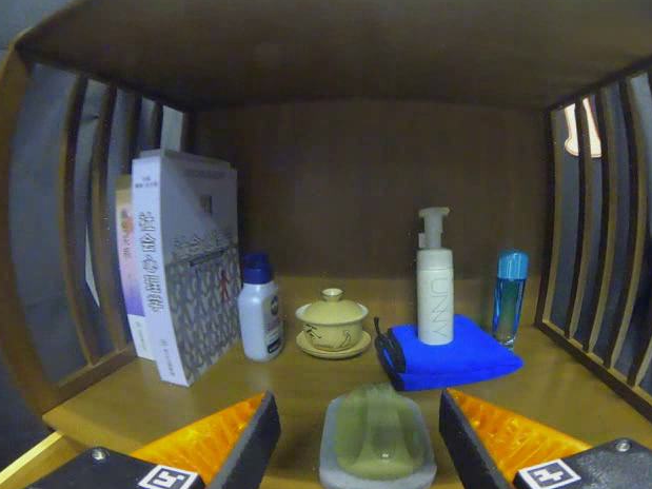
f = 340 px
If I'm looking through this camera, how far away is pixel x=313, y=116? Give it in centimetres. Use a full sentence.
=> The range from the camera to pixel x=313, y=116 is 45.7 cm.
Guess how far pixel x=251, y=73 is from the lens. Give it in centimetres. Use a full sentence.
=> In camera coordinates, pixel x=251, y=73 has a depth of 34.2 cm.
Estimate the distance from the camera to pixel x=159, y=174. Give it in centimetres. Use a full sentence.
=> Judging by eye, pixel x=159, y=174 is 26.9 cm from the camera.
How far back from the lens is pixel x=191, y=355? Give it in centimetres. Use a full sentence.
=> Seen from the camera, pixel x=191, y=355 lies at a depth of 31.1 cm.
